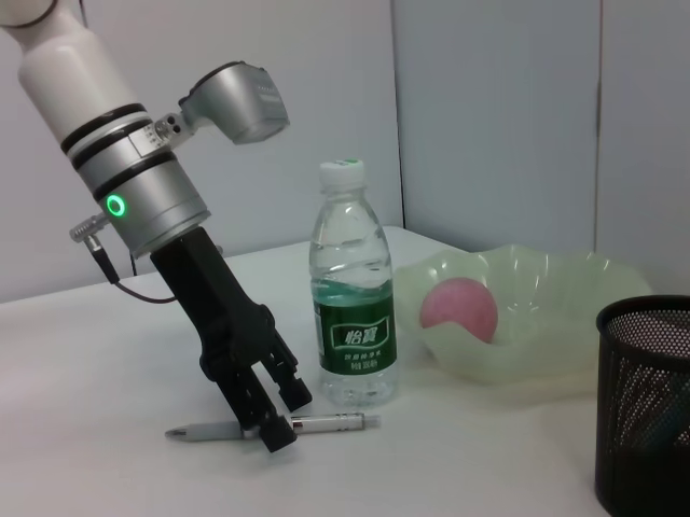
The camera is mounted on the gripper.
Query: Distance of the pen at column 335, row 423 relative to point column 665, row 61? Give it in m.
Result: My estimate is 0.397 m.
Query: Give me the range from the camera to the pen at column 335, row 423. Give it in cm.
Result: About 45.4 cm.
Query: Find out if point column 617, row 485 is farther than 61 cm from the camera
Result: no
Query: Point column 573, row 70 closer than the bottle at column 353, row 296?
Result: no
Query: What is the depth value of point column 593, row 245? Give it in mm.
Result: I'd say 662 mm.
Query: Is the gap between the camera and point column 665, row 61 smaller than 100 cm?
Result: yes
